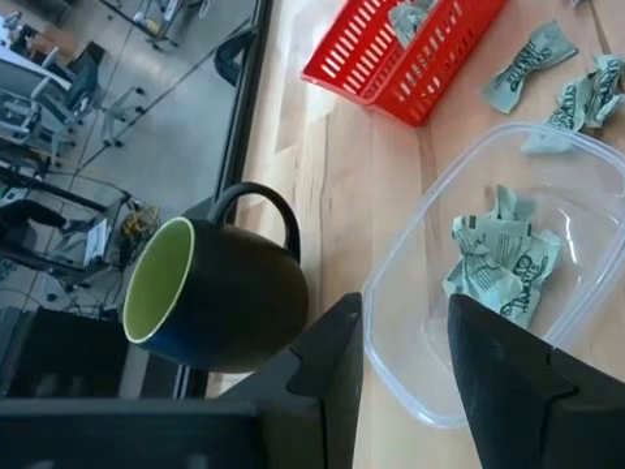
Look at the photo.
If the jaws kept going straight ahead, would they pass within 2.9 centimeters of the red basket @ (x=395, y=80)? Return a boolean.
false
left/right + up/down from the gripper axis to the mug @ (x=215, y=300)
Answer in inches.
To line the gripper up with the mug @ (x=215, y=300) in its own frame, it should move 4.0 inches to the left and 2.6 inches down.
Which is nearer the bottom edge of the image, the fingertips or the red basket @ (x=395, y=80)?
The fingertips are nearer the bottom of the image than the red basket @ (x=395, y=80).
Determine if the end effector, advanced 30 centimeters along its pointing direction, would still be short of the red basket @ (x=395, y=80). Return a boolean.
false
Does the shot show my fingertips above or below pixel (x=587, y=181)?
In the shot, the fingertips are below pixel (x=587, y=181).
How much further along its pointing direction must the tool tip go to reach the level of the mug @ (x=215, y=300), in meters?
The mug @ (x=215, y=300) is 0.128 meters ahead.
